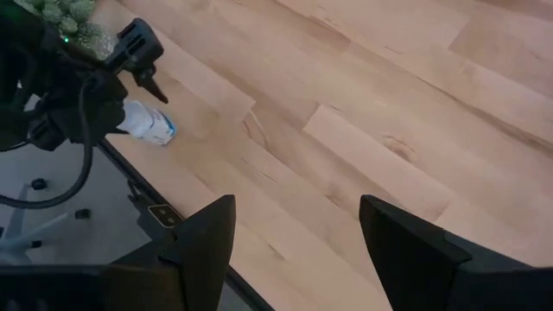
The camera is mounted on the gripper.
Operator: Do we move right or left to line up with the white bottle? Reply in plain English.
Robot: Left, as far as I can tell.
